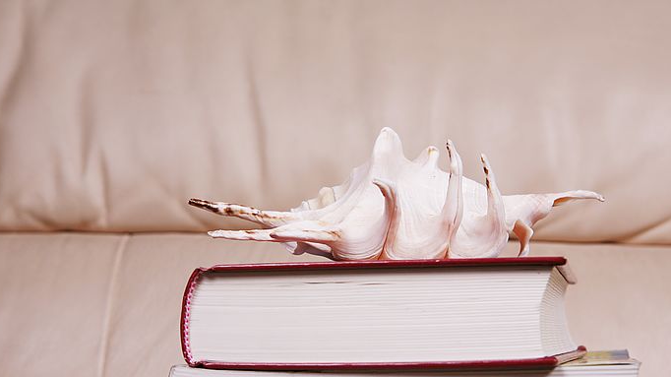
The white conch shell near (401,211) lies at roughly 52 cm from the camera.
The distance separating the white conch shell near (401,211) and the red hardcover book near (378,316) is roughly 5 cm.
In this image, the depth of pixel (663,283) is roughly 75 cm.
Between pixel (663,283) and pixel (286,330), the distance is 33 cm.
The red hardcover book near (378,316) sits 50 cm from the camera.
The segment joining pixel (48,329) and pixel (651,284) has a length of 37 cm.
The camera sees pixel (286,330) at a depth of 50 cm.
